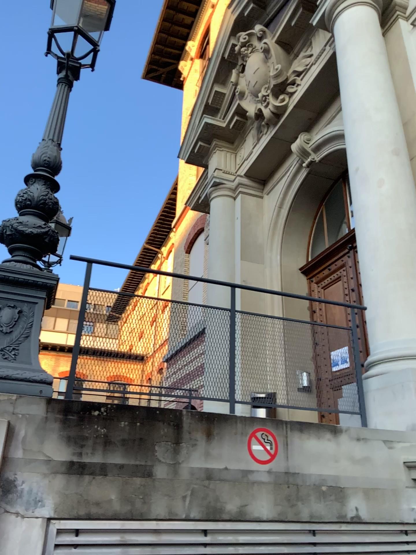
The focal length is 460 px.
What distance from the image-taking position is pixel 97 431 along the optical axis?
7.76 feet

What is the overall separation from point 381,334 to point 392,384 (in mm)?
457

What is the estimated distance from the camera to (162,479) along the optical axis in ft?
7.87

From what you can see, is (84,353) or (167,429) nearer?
(167,429)

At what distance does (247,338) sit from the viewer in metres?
3.35

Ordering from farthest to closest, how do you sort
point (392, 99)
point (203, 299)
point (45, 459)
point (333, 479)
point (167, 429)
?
point (392, 99), point (203, 299), point (333, 479), point (167, 429), point (45, 459)

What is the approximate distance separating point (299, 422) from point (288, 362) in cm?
59

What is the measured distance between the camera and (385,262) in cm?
397

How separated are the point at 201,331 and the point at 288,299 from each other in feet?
2.49

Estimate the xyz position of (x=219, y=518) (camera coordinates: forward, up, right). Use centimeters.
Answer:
(244, -131, 6)

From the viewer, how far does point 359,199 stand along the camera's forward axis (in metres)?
4.45

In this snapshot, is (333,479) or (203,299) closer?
(333,479)

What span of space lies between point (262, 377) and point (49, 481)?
5.25ft

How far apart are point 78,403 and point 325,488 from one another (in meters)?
1.51

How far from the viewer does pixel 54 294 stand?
282cm

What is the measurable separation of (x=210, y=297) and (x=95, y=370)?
97 cm

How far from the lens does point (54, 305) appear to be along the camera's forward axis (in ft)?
9.22

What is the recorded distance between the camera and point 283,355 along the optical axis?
3408 millimetres

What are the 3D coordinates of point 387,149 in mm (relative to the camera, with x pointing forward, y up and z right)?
(4387, 1169, 1731)

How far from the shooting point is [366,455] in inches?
112

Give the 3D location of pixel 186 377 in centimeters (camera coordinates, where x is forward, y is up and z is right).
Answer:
(312, -72, -14)

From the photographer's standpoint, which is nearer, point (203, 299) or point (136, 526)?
point (136, 526)

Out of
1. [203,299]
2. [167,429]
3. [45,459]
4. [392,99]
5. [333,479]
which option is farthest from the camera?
[392,99]
